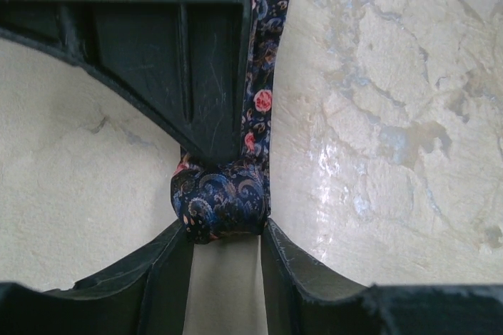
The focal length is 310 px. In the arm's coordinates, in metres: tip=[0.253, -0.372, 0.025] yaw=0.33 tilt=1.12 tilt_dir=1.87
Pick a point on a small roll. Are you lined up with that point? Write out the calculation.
Small roll: pixel (221, 202)
Going straight down, the gripper lands at: (226, 222)
Gap right in the picture ≈ -0.002 m
Gap up in the picture ≈ 0.005 m
Picture right, in the arm's axes = (cos(yaw), sin(yaw)) = (cos(0.33), sin(0.33)) = (0.946, 0.324)
Picture up, in the arm's axes = (-sin(yaw), cos(yaw)) = (-0.324, 0.946)
Move = gap right × picture right + gap up × picture up = -0.002 × (0.946, 0.324) + 0.005 × (-0.324, 0.946) = (-0.004, 0.004) m
Goal = tip + move = (0.253, -0.372) + (-0.004, 0.004) = (0.249, -0.368) m
Length of the move = √((-0.004)² + 0.004²) = 0.006 m
Lined up (within 0.02 m)? 0.006 < 0.02, so yes
